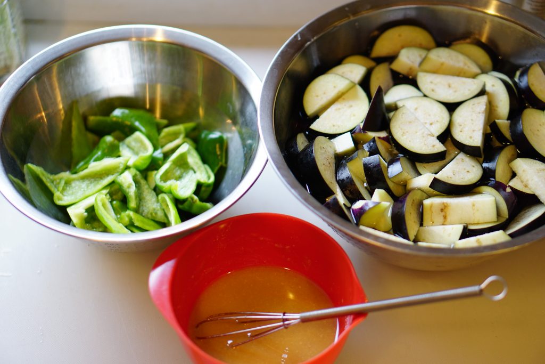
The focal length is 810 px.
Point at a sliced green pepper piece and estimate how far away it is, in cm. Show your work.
Location: (88, 180)
Edge pixels: (53, 198), (128, 159)
Size in pixels = sqrt((128 - 53)**2 + (198 - 159)**2) = 85 px
True size ~ 6.5 cm
Depth = focal length * true size / size in pixels = 810 * 6.5 / 85 = 61.9 cm
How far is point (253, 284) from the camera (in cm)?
58.1
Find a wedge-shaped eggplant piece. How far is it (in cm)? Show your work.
Location: (459, 209)
Edge pixels: (422, 211), (495, 207)
Size in pixels = sqrt((495 - 422)**2 + (211 - 207)**2) = 73 px
True size ~ 5.2 cm
Depth = focal length * true size / size in pixels = 810 * 5.2 / 73 = 57.7 cm
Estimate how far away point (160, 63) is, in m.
0.66
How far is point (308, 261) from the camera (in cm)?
57.5
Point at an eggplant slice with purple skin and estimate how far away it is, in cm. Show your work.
Location: (408, 213)
Edge pixels: (401, 236), (415, 189)
Size in pixels = sqrt((415 - 401)**2 + (236 - 189)**2) = 49 px
True size ~ 3.4 cm
Depth = focal length * true size / size in pixels = 810 * 3.4 / 49 = 56.2 cm
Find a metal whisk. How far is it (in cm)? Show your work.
Location: (340, 310)
Edge pixels: (198, 337), (505, 286)
Size in pixels = sqrt((505 - 198)**2 + (337 - 286)**2) = 311 px
True size ~ 19.6 cm
Depth = focal length * true size / size in pixels = 810 * 19.6 / 311 = 51.0 cm
